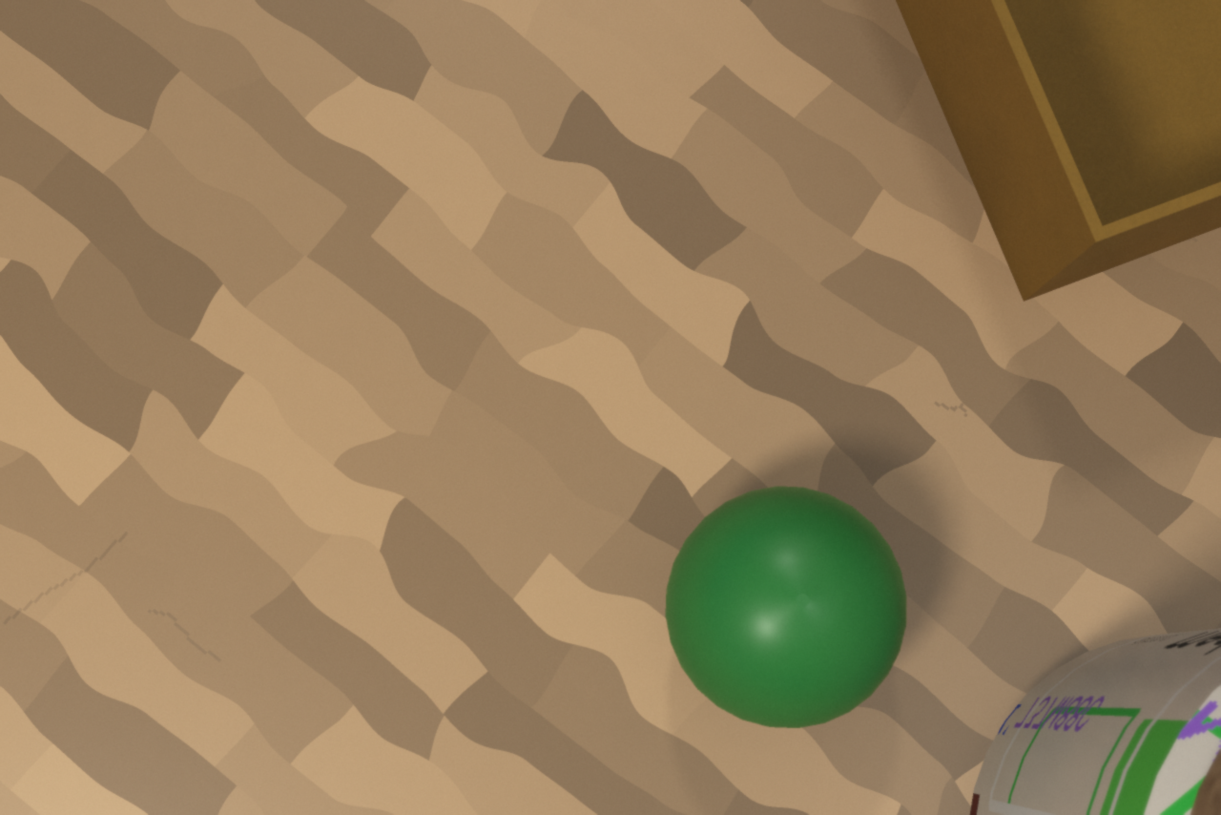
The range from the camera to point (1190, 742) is 0.22 m.
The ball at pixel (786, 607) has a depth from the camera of 0.28 m.
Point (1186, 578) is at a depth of 0.32 m.
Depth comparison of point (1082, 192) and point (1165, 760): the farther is point (1082, 192).
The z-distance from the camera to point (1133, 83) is 0.33 m.
